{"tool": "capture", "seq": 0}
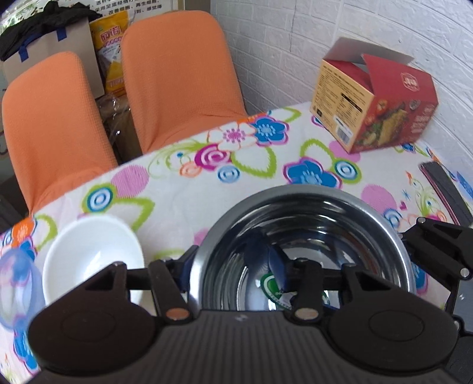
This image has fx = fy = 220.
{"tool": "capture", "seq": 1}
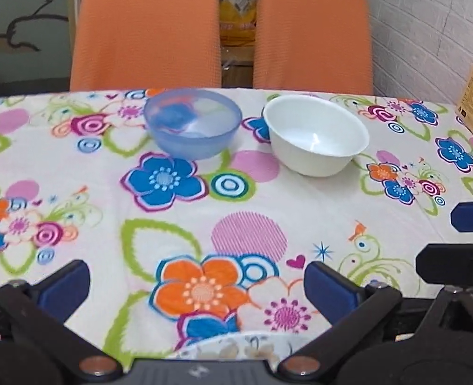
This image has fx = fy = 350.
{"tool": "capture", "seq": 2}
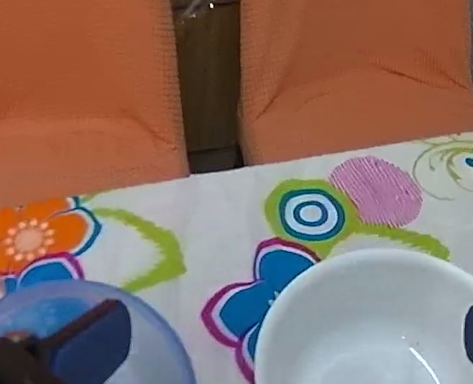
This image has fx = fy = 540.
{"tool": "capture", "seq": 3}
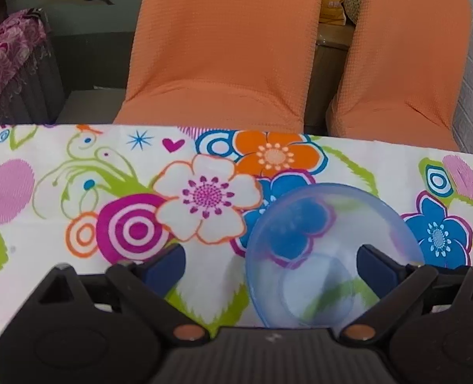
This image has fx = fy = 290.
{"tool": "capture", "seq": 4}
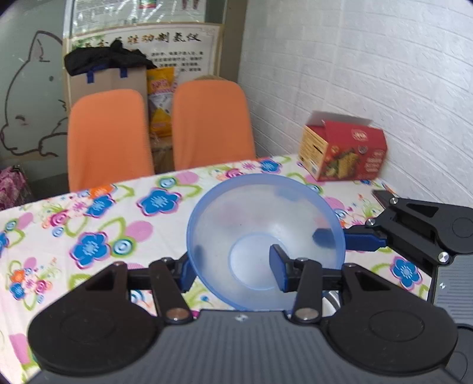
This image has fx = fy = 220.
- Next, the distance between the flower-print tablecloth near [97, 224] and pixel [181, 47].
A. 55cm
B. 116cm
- B
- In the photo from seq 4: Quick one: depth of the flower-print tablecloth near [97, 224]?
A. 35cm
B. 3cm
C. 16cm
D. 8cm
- A
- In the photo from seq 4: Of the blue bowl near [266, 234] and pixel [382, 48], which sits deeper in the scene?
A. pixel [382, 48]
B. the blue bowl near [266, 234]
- A
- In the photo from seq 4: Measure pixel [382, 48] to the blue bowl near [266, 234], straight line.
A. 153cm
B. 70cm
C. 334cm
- B
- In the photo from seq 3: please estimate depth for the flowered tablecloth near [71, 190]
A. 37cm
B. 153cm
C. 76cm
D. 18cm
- D
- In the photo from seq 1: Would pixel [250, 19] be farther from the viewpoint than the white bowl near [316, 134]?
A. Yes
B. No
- A
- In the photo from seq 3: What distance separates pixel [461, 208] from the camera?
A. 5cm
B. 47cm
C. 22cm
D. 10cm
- C
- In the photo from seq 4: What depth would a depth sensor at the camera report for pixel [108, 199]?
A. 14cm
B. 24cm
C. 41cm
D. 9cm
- C
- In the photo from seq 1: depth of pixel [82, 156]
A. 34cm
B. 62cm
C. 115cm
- A
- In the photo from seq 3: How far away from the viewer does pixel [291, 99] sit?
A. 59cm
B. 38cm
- A
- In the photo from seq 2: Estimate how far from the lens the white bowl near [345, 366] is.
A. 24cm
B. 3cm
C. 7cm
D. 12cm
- A
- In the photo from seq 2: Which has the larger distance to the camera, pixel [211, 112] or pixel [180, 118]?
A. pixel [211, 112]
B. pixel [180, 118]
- A
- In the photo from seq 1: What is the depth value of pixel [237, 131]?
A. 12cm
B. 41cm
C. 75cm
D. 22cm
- B
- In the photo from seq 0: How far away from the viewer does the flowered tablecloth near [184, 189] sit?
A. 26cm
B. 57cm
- A
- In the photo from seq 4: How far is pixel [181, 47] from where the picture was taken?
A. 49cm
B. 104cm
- B
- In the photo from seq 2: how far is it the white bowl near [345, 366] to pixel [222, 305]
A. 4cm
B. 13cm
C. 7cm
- C
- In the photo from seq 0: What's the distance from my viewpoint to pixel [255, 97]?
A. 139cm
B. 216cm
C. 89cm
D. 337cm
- C
